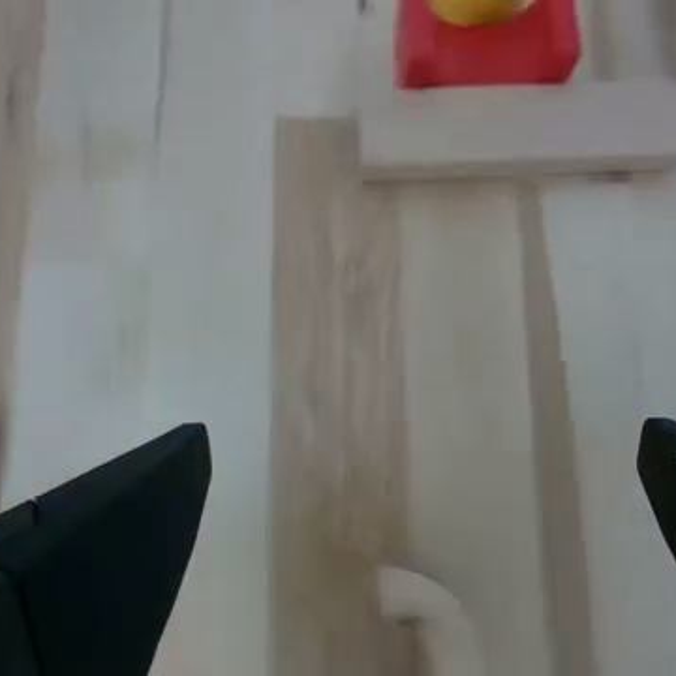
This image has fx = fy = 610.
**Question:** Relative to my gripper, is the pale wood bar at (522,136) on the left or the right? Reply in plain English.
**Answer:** For the pale wood bar at (522,136), it's right.

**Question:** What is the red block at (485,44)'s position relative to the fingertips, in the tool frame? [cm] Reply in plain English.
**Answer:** You'd move 3.1 cm right, 8.3 cm up and 14.4 cm forward.

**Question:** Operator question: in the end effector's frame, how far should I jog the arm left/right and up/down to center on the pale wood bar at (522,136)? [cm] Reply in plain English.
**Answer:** The alignment correction needed for the pale wood bar at (522,136) in the gripper frame is 4.6 cm right and 5.1 cm up.

